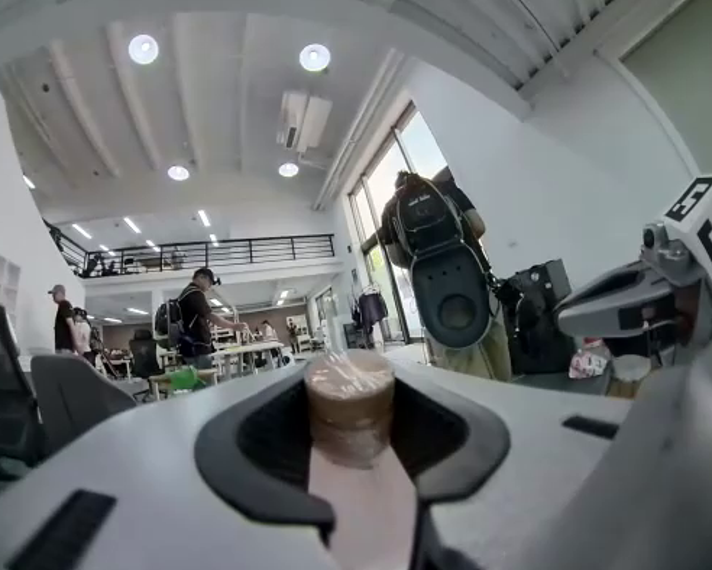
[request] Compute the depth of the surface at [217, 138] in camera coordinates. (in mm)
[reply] The surface at [217, 138] sits about 4483 millimeters away.
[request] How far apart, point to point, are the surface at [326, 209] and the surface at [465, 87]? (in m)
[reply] That's roughly 5.630 meters.
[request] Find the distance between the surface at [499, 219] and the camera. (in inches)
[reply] Depth: 91.6 inches.
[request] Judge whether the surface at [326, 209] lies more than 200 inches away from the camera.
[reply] yes
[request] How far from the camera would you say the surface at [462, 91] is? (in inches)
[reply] That's 87.7 inches.
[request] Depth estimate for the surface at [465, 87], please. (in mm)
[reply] Estimated at 2160 millimeters.
